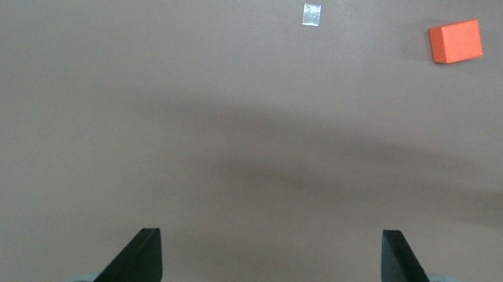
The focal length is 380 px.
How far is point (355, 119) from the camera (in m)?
0.552
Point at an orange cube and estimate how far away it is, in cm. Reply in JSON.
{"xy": [455, 42], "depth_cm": 49.0}
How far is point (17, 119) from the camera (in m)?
0.555
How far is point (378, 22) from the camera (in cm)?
53.4
